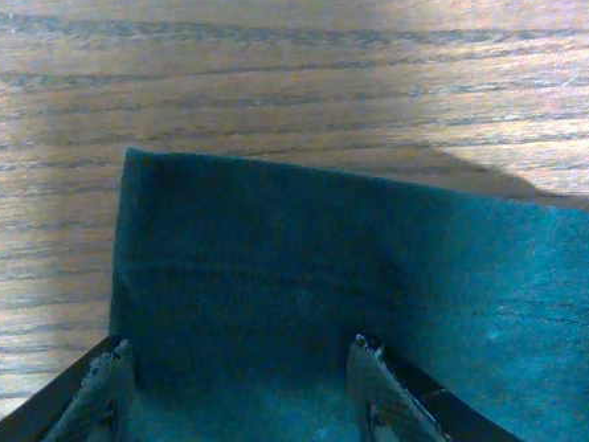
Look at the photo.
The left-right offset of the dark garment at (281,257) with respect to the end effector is 1.0 cm right.
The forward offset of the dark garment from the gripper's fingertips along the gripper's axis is 1.1 cm.
